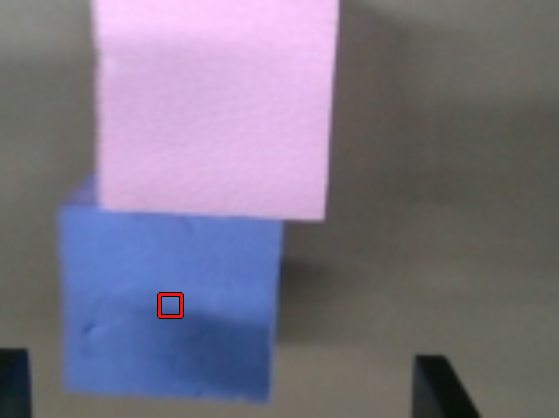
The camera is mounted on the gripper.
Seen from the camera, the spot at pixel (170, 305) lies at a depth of 7 in.
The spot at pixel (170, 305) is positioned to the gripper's left.
